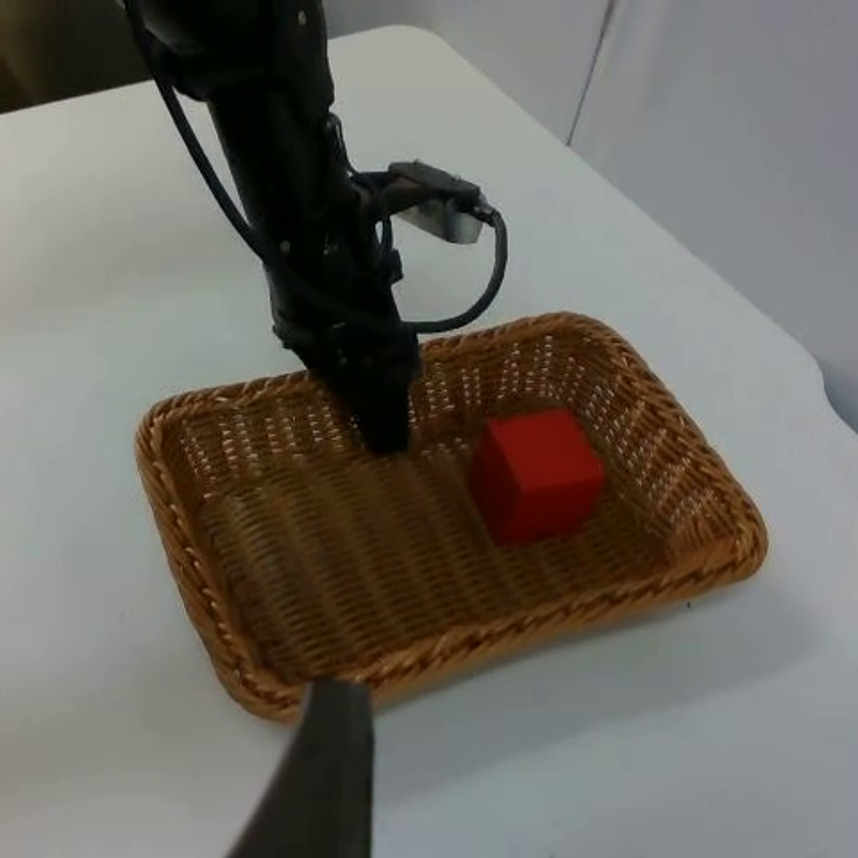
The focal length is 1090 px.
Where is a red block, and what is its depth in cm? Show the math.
Pixel: (537, 469)
Edge pixels: (470, 488), (600, 462)
Apparent span = sqrt((600 - 470)**2 + (488 - 462)**2) = 133 px
True span ~ 7.3 cm
Depth = focal length * true span / apparent span = 1090 * 7.3 / 133 = 59.8 cm
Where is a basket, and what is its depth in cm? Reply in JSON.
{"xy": [326, 558], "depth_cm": 58.8}
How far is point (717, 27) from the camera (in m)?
0.716
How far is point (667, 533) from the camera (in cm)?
61.1
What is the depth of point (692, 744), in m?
0.552
